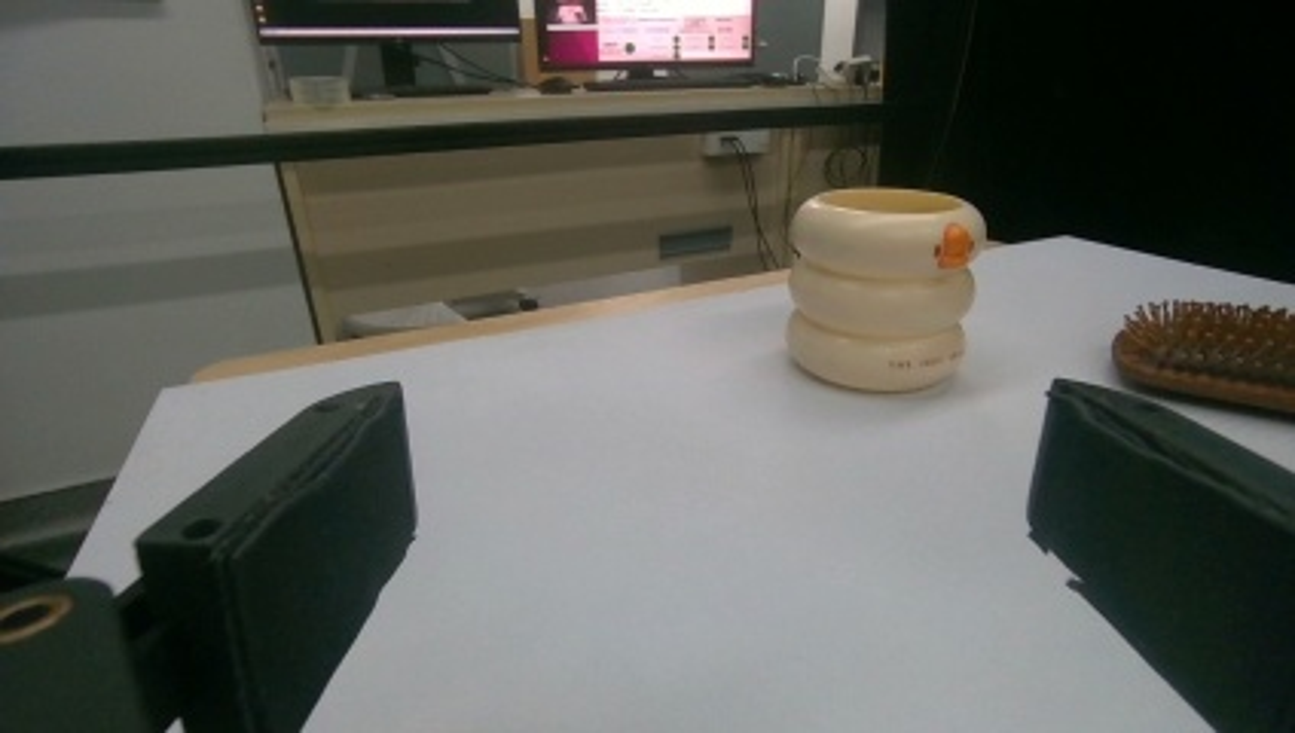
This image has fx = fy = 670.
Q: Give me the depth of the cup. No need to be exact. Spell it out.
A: thirty-five centimetres
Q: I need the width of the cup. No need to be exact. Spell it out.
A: ten centimetres
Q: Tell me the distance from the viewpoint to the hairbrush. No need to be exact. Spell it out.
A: thirty-six centimetres
